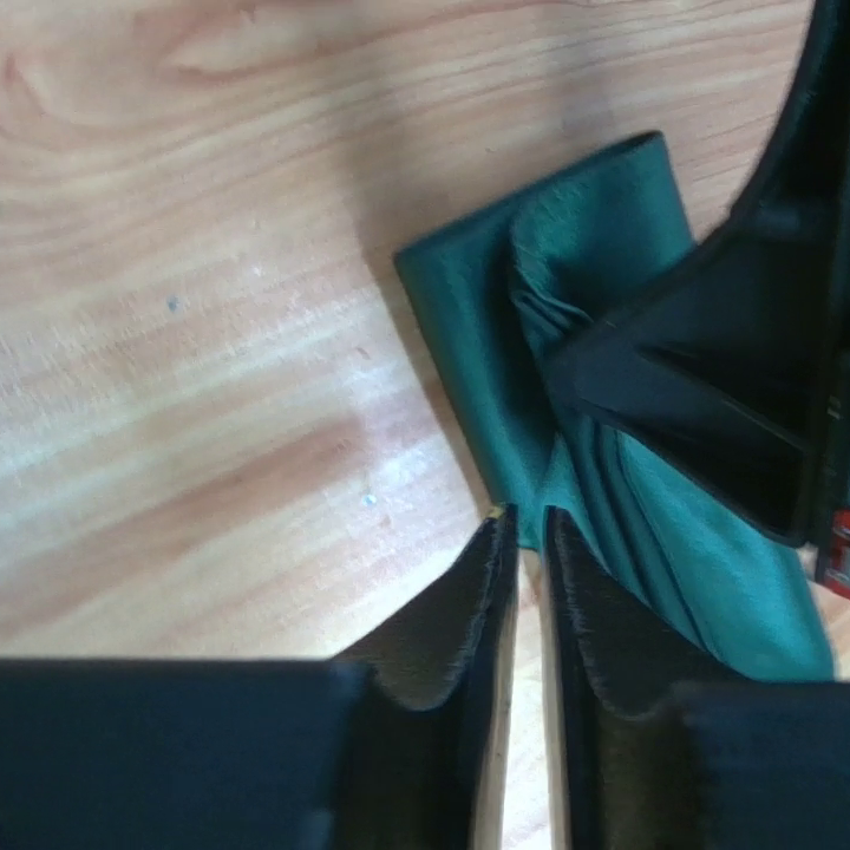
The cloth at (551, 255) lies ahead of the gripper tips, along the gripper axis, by 76 millimetres.
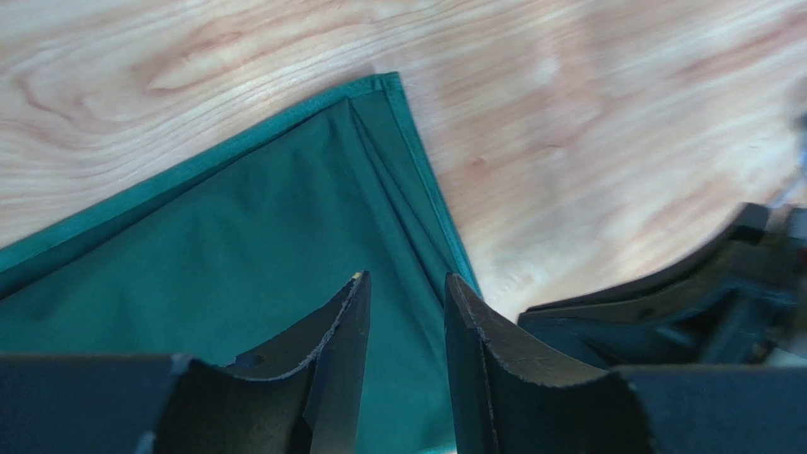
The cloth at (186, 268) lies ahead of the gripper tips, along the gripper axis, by 35 millimetres.
